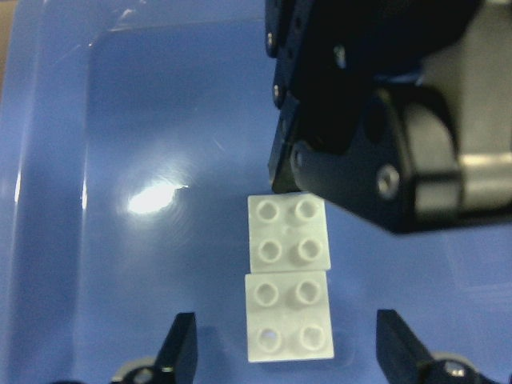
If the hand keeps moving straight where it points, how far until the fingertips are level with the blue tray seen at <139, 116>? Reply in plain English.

Only counting the approach direction, the blue tray seen at <139, 116> is forward of the fingertip plane by 0.043 m.

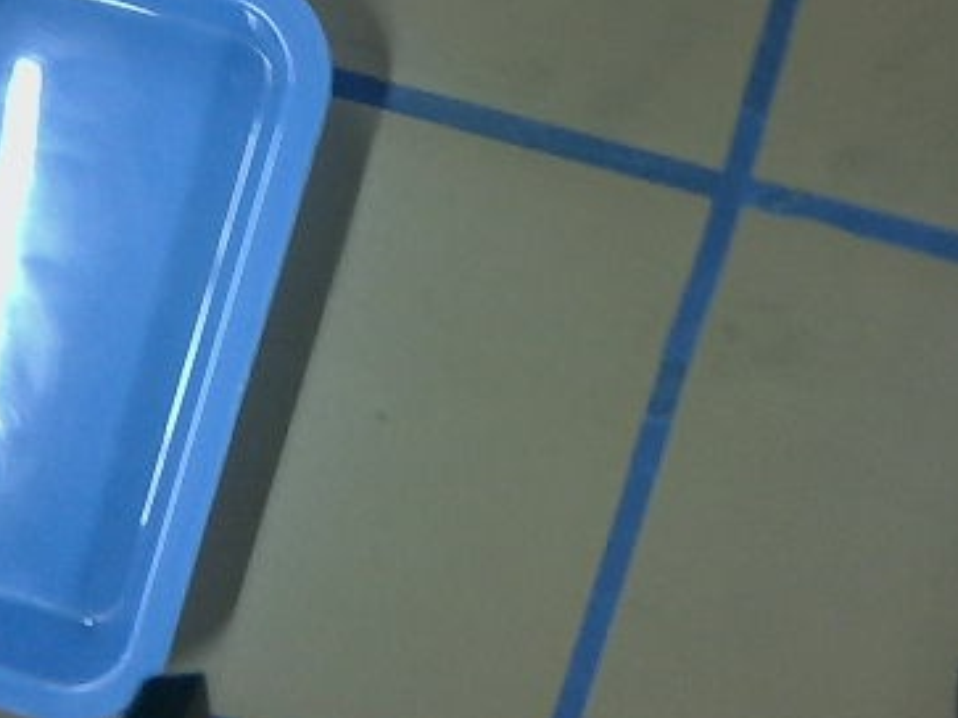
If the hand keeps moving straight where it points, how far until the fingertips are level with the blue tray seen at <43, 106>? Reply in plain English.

Only counting the approach direction, the blue tray seen at <43, 106> is forward of the fingertip plane by 0.268 m.

